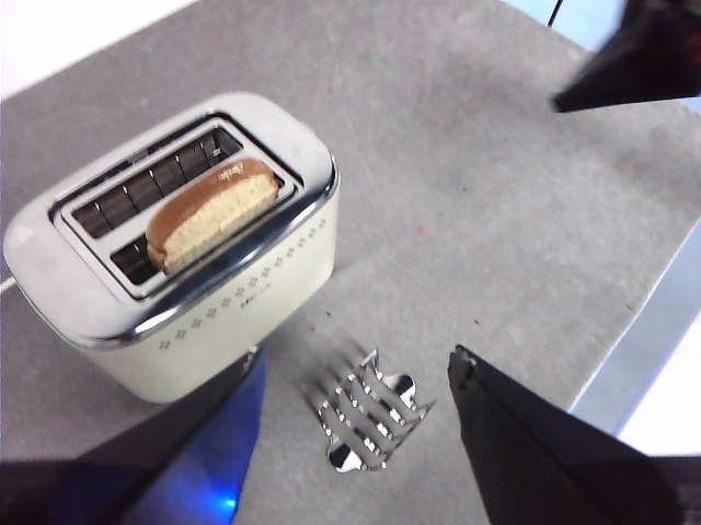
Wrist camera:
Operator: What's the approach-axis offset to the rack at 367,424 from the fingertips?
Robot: 29cm
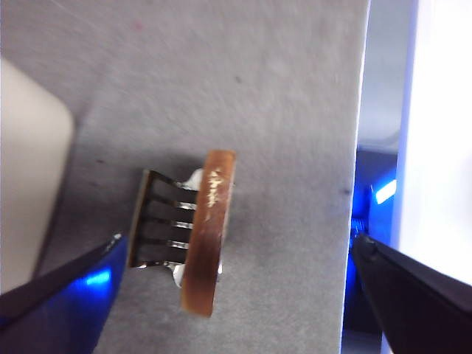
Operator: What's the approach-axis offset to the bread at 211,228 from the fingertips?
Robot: 5cm
